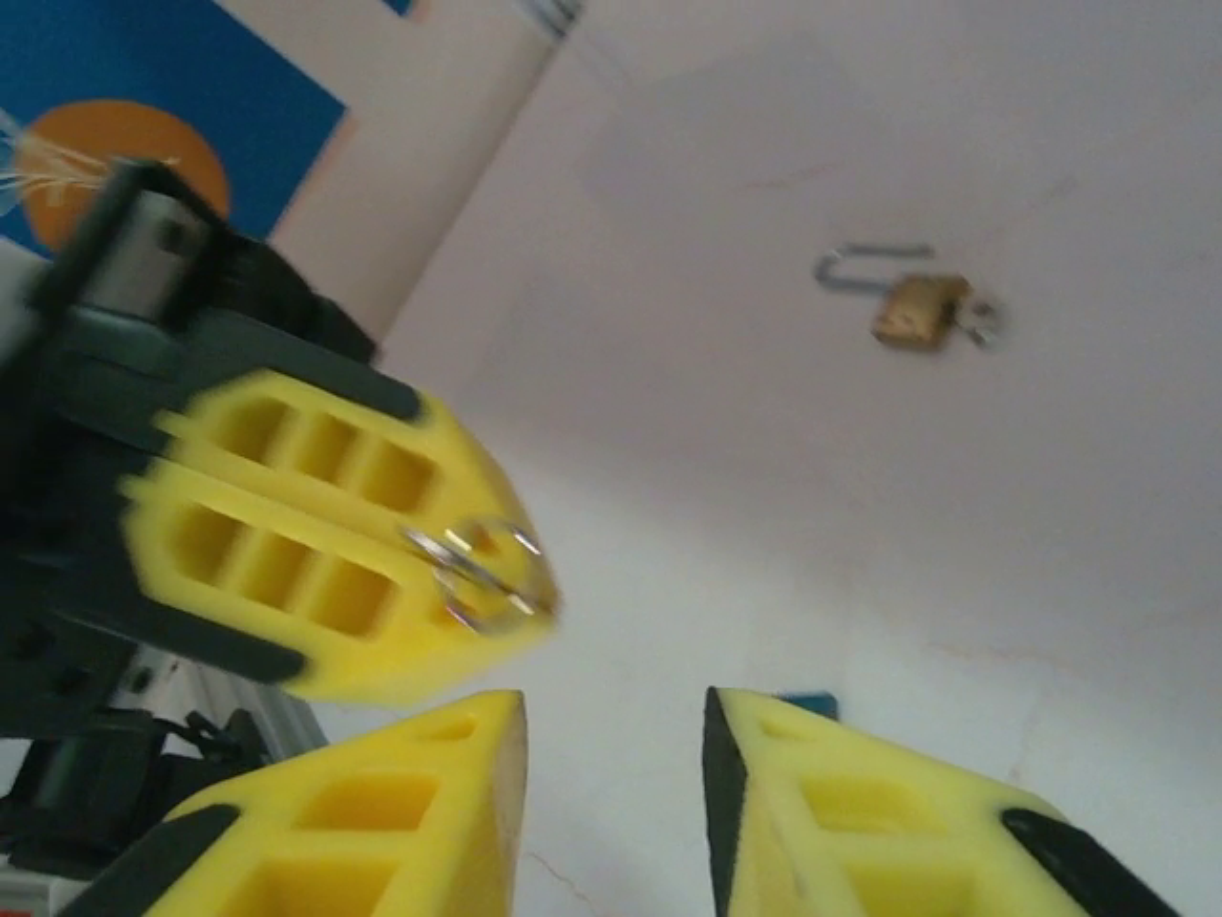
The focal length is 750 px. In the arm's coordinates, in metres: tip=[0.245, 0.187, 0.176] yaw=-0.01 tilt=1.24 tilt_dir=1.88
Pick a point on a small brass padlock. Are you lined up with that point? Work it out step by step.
Small brass padlock: at (923, 304)
Spot straight below the gripper: (1047, 880)
Offset right in the image: about 0.022 m, ignoring height (the point only appears left of the landing spot because of the viewpoint)
Offset up in the image: about 0.191 m
Image right, in the arm's axes = (cos(yaw), sin(yaw)) = (cos(-0.01), sin(-0.01)) = (1.000, -0.010)
Image up, in the arm's axes = (-sin(yaw), cos(yaw)) = (0.010, 1.000)
Move = offset right * image right + offset up * image up = 0.022 * (1.000, -0.010) + 0.191 * (0.010, 1.000) = (0.024, 0.191) m
Goal = tip + move = (0.245, 0.187) + (0.024, 0.191) = (0.269, 0.378) m
Distance to move = sqrt(0.024^2 + 0.191^2) = 0.193 m
Lined up (within 0.02 m)? 0.193 >= 0.02, so no
